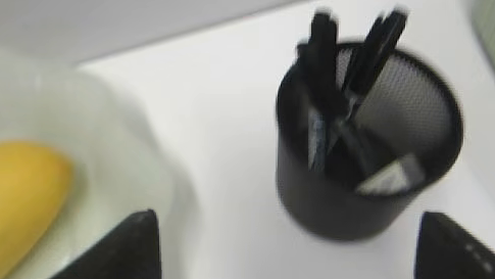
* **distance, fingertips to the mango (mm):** 178
